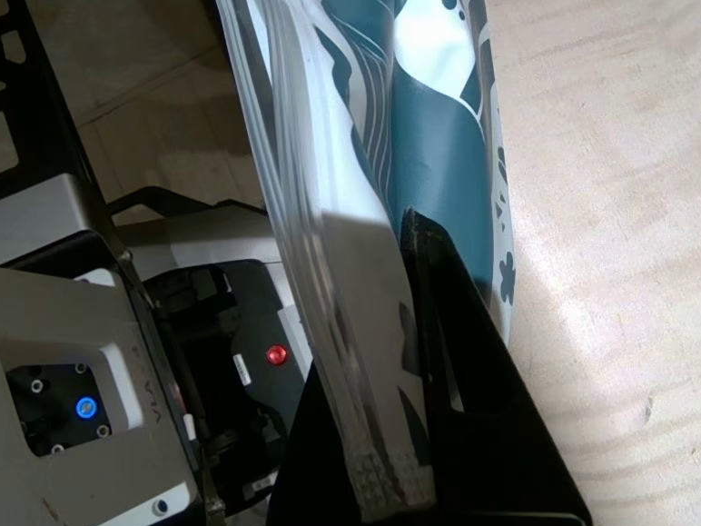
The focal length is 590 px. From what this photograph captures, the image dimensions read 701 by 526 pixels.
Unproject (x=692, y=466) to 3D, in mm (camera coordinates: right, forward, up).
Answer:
(138, 239, -82)

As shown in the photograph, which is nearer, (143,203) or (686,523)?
(686,523)

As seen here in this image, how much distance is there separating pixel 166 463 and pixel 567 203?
32.4 centimetres

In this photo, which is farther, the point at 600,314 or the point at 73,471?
the point at 73,471

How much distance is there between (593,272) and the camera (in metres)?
0.25

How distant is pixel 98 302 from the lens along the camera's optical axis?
1.378 feet

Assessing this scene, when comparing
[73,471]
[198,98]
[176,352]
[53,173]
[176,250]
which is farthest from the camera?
[198,98]

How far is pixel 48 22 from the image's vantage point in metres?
1.18

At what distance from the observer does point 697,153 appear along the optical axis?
10.04 inches

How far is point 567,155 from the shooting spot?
260 millimetres

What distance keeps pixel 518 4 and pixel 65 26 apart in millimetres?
1172

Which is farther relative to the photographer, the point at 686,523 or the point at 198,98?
the point at 198,98

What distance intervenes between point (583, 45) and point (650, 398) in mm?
158

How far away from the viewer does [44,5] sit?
3.890ft

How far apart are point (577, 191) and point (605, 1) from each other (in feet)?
0.30

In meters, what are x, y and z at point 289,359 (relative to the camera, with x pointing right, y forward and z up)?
(-0.080, 0.767, -0.123)

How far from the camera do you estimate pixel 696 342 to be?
245 millimetres

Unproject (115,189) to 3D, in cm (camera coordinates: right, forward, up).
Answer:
(-44.9, 111.4, 14.3)

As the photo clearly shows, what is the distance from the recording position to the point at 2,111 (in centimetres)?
49.9

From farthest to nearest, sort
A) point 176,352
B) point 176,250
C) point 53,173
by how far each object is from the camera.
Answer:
1. point 176,250
2. point 176,352
3. point 53,173

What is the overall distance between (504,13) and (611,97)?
0.06 meters

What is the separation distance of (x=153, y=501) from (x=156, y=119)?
2.779 ft

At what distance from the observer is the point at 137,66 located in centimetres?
113.6
